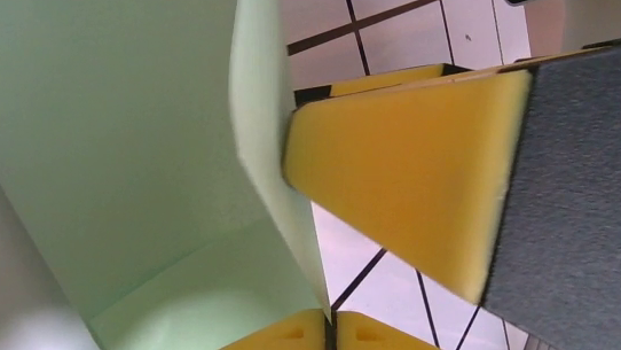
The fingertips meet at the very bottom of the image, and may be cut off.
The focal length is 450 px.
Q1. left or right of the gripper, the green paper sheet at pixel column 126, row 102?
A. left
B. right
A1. A. left

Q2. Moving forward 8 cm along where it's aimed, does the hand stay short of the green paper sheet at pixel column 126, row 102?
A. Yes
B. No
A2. B. No

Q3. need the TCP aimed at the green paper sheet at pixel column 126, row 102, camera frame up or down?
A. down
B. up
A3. B. up

